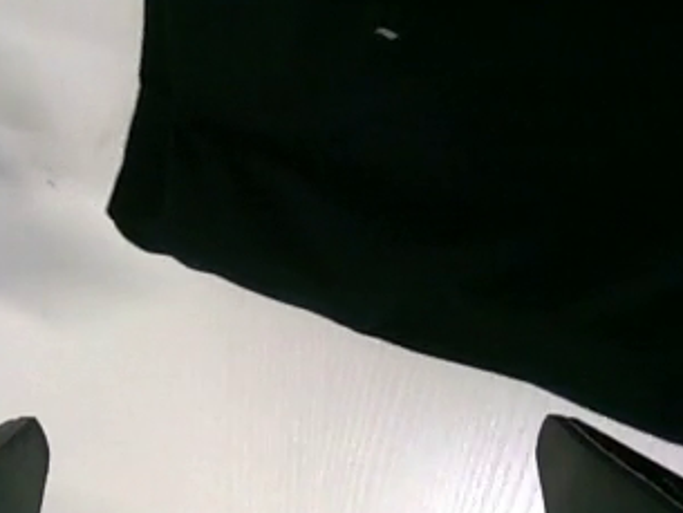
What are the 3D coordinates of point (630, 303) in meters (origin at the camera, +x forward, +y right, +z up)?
(0.265, 0.086, -0.014)

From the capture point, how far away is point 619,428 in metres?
0.305

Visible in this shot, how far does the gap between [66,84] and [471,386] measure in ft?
0.640

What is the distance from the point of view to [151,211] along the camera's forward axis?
1.044 ft

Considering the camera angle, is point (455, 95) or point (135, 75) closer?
point (455, 95)

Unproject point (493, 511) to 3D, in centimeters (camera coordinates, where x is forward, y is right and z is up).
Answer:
(33.9, 6.0, -10.0)

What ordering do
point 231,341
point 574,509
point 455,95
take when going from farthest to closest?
1. point 231,341
2. point 455,95
3. point 574,509

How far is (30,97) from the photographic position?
352mm

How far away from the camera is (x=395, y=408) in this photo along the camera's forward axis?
339mm

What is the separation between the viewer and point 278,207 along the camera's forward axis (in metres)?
0.297

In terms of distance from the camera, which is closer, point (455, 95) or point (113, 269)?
point (455, 95)

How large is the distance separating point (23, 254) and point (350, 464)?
6.79 inches

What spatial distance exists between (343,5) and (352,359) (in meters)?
0.134

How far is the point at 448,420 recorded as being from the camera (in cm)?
33.2

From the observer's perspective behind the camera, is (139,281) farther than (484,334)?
Yes

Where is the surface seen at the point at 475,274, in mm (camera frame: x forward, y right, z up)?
(278, 42, -6)

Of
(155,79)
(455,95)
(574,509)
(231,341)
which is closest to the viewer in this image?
(574,509)

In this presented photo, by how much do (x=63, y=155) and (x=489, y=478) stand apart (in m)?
0.214

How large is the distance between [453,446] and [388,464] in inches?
1.20

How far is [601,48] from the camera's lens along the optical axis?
24.7cm

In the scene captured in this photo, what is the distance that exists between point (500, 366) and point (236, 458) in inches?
5.61

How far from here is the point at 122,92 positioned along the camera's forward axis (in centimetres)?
33.5

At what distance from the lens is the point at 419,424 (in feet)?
1.107
